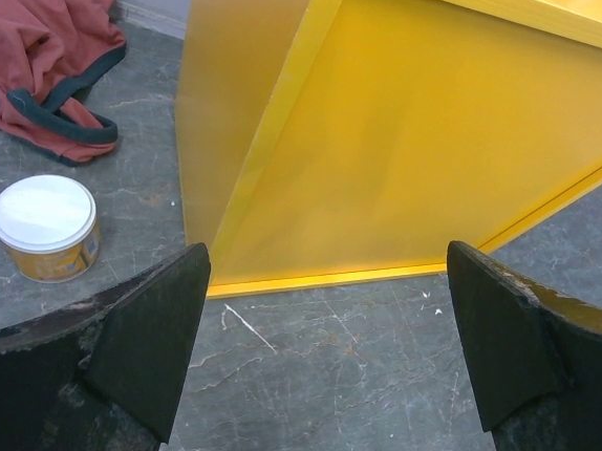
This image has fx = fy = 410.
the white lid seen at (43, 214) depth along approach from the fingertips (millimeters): 108
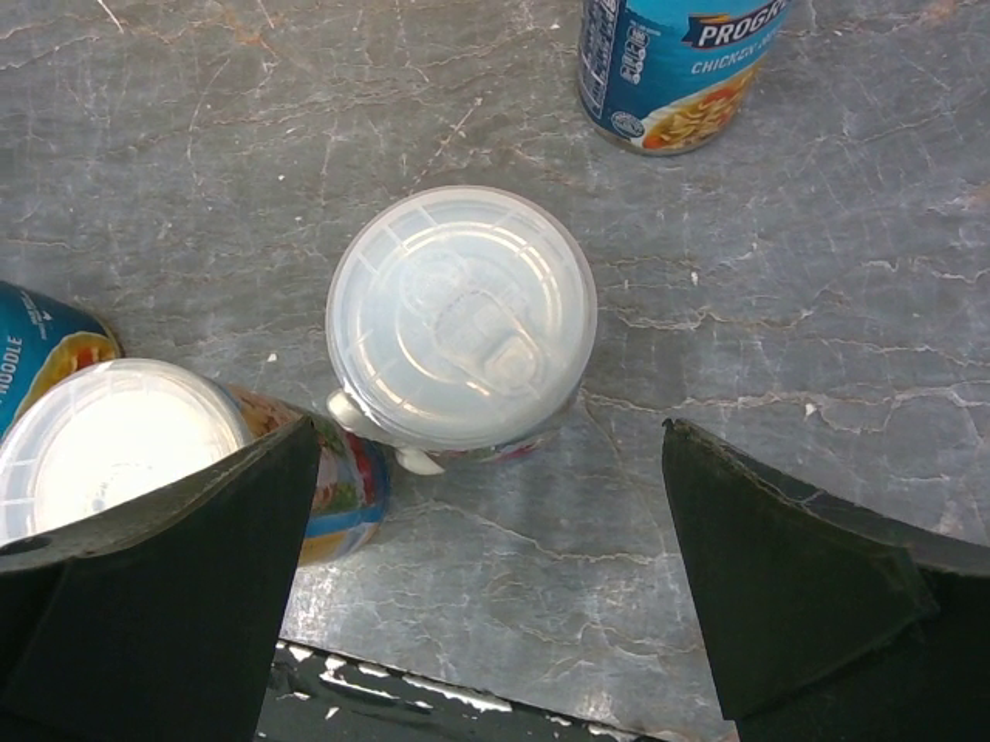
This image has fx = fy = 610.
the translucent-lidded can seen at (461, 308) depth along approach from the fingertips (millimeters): 22
